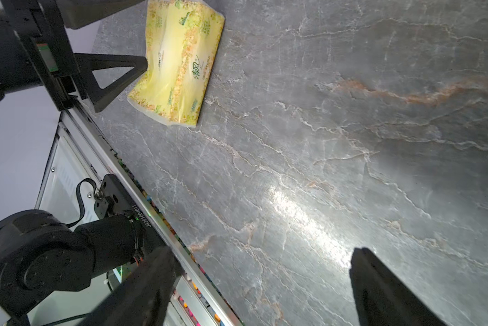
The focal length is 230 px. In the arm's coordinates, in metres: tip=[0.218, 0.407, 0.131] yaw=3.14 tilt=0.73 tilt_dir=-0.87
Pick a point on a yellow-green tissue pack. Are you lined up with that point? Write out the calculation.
Yellow-green tissue pack: at (185, 25)
Going straight down, the gripper lands at: (333, 206)
Gap right in the picture ≈ -0.139 m
Gap up in the picture ≈ 0.166 m
Picture right, in the arm's axes = (cos(yaw), sin(yaw)) = (cos(3.14), sin(3.14)) = (-1.000, 0.002)
Picture up, in the arm's axes = (-sin(yaw), cos(yaw)) = (-0.002, -1.000)
Move = gap right × picture right + gap up × picture up = -0.139 × (-1.000, 0.002) + 0.166 × (-0.002, -1.000) = (0.139, -0.166) m
Goal = tip + move = (0.218, 0.407) + (0.139, -0.166) = (0.357, 0.241) m
Length of the move = √(0.139² + (-0.166)²) = 0.217 m
Lined up (within 0.02 m)? 0.217 ≥ 0.02, so no
